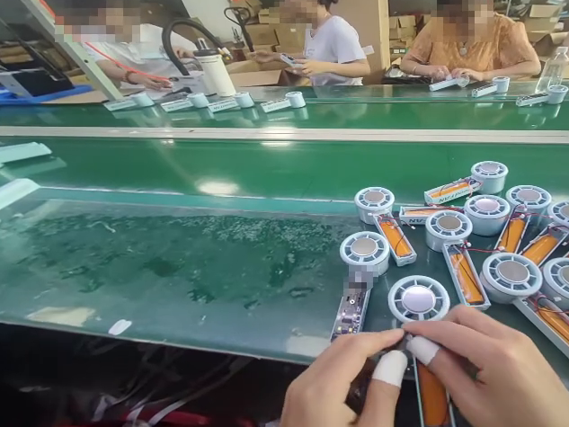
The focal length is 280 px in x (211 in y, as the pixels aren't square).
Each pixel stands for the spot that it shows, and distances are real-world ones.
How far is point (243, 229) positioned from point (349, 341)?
335mm

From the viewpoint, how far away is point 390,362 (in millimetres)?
206

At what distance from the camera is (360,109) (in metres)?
1.513

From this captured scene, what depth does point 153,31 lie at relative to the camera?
1.826m

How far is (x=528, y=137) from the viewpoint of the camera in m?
0.598

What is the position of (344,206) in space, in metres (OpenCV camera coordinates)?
(0.099, -0.014, 0.483)

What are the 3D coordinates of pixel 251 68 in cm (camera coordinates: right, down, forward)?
(-23.5, -130.8, 197.1)

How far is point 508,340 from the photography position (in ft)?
0.558

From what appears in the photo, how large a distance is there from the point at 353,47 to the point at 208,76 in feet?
2.122

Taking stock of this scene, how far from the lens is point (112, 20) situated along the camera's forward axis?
1.749m

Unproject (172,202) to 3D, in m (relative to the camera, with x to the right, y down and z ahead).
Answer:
(-0.199, -0.034, 0.644)

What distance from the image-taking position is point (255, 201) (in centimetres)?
57.2

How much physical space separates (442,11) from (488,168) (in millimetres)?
982

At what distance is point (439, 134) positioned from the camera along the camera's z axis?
79.8cm

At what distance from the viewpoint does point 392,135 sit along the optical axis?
1014 mm

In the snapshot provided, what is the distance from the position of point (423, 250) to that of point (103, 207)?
24.16 inches

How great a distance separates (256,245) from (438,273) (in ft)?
0.891
